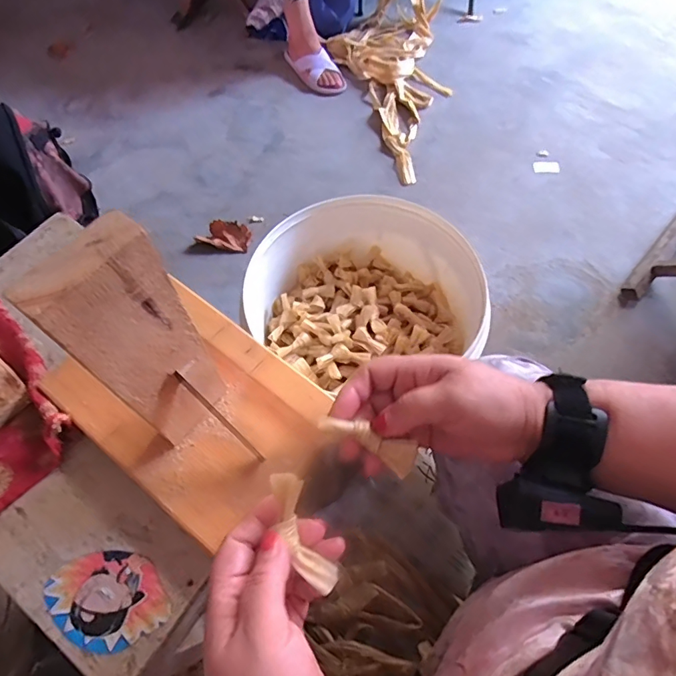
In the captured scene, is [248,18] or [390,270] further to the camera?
[248,18]

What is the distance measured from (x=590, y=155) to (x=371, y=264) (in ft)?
2.399

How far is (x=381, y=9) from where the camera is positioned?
53.26 inches

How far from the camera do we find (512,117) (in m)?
1.173

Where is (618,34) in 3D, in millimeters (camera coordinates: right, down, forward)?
(770, -834, 1283)

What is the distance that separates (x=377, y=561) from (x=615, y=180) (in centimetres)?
97.3

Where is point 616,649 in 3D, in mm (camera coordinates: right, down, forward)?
(122, 136, 204)

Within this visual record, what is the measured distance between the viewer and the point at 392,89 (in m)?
1.192

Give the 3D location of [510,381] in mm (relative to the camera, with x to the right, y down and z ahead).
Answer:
(112, 28, 303)

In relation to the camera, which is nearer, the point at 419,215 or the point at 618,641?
the point at 618,641

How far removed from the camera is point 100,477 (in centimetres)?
36.0

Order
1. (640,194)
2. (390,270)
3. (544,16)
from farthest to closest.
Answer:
(544,16), (640,194), (390,270)

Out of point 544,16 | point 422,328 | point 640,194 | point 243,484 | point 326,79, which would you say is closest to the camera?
point 243,484

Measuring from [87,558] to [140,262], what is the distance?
0.245 m

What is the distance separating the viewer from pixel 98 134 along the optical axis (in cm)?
117.0

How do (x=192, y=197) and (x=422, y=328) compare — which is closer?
(x=422, y=328)

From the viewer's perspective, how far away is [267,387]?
1.227 ft

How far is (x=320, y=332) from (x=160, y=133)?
2.774 ft

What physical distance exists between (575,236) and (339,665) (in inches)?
36.10

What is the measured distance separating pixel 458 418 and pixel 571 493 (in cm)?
8.8

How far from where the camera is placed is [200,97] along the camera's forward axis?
1202 millimetres

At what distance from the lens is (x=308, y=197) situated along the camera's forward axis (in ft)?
3.534

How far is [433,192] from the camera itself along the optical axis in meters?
1.063
